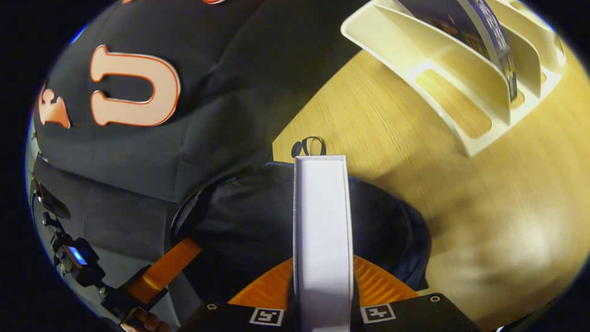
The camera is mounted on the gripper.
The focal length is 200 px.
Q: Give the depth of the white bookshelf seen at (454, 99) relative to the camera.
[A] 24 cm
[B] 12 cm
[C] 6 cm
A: [A]
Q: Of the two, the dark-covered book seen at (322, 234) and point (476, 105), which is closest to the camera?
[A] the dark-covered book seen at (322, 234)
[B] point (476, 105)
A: [A]
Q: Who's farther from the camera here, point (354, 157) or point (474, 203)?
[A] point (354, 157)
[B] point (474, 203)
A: [A]
